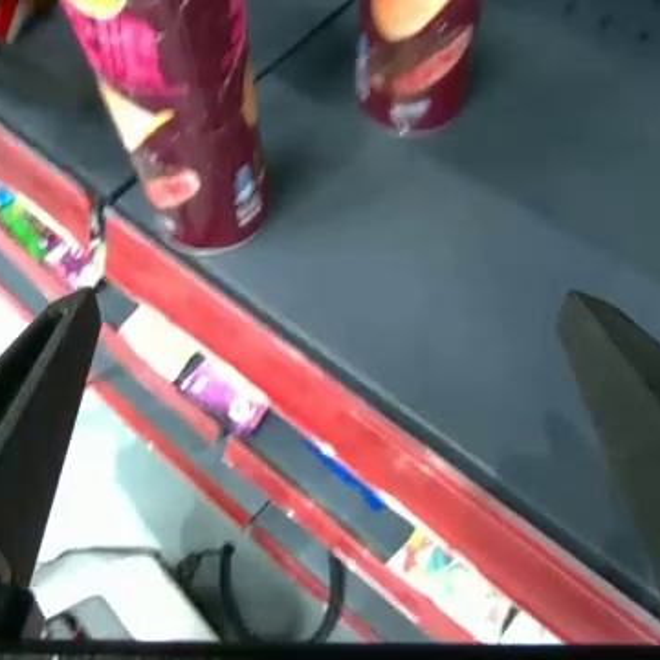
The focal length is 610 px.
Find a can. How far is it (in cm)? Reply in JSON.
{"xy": [418, 33], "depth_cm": 29.9}
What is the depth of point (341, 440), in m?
0.294
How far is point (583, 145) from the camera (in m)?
0.344
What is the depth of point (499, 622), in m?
0.591
